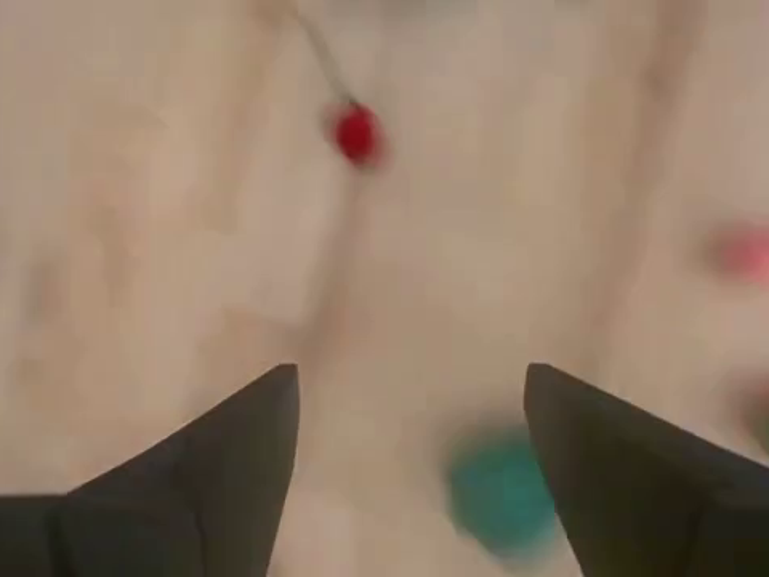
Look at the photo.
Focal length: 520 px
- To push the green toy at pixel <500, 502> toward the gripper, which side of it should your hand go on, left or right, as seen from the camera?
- Right
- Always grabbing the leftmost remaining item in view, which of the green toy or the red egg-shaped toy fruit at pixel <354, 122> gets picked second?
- The green toy
